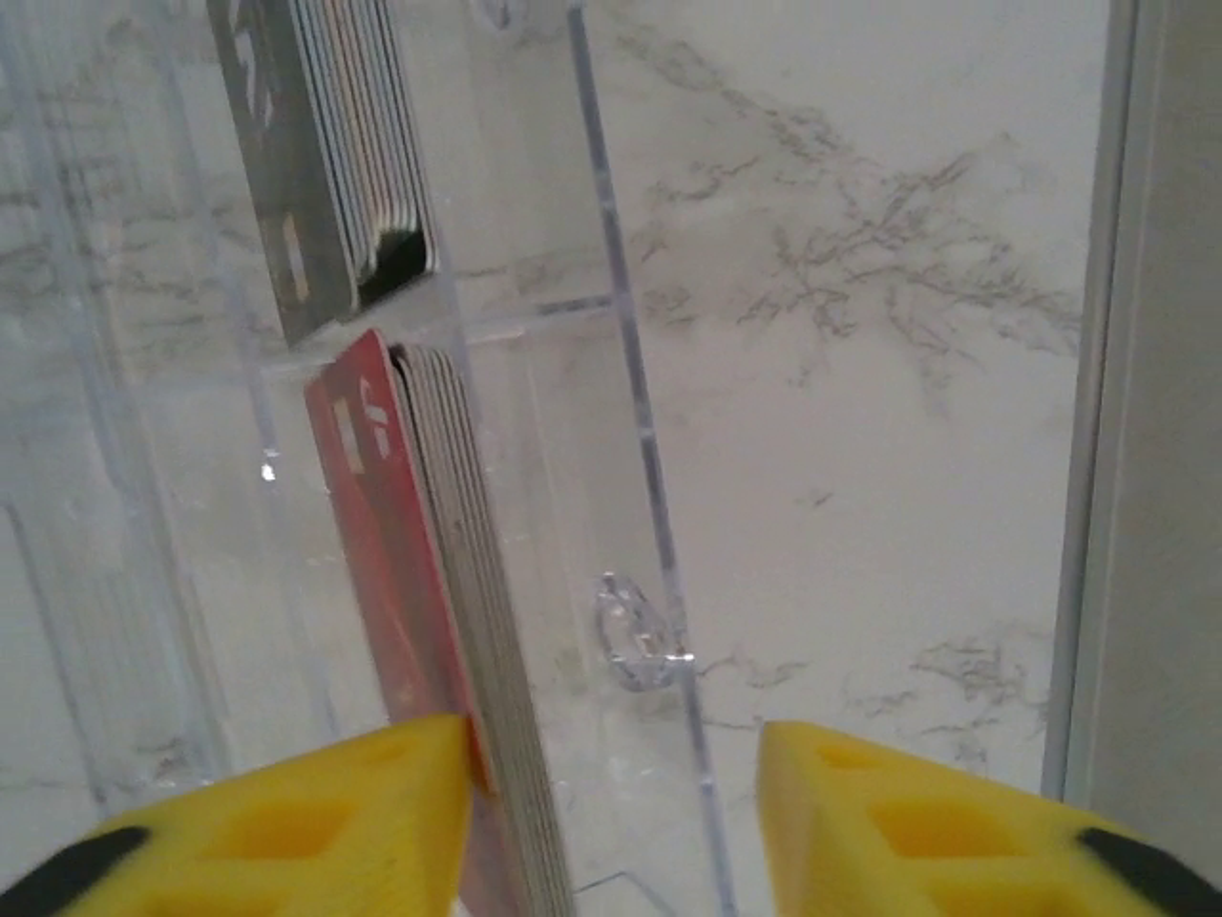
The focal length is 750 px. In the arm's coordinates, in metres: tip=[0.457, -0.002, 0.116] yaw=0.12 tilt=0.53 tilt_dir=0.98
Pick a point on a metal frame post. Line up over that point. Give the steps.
Metal frame post: pixel (1091, 459)
Spot straight below the gripper: (470, 594)
Error right in the picture ≈ 0.227 m
Error up in the picture ≈ 0.032 m
Picture right, in the arm's axes = (cos(yaw), sin(yaw)) = (cos(0.12), sin(0.12)) = (0.993, 0.120)
Picture up, in the arm's axes = (-sin(yaw), cos(yaw)) = (-0.120, 0.993)
Move = error right * picture right + error up * picture up = 0.227 * (0.993, 0.120) + 0.032 * (-0.120, 0.993) = (0.222, 0.059) m
New position = tip + move = (0.457, -0.002) + (0.222, 0.059) = (0.679, 0.057) m
Length of the move = sqrt(0.222^2 + 0.059^2) = 0.230 m
Lined up to begin with (within 0.02 m)? 0.230 >= 0.02, so no
